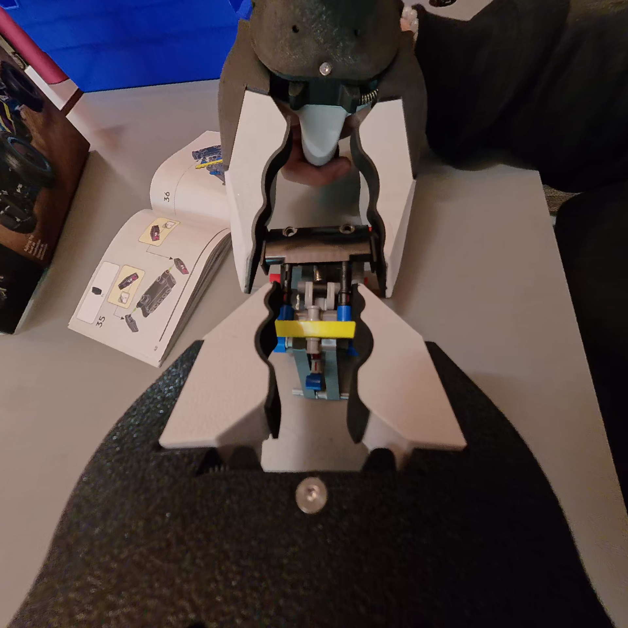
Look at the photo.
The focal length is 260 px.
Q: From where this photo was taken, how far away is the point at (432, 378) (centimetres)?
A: Around 8.0 centimetres.
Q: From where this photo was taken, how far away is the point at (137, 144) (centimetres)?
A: Around 32.7 centimetres.
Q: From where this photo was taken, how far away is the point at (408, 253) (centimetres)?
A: Around 21.2 centimetres.
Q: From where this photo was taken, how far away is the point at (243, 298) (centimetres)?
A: Around 21.7 centimetres.
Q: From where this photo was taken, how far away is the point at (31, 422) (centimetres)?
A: Around 19.9 centimetres.
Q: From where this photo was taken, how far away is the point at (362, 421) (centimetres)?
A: Around 7.1 centimetres.
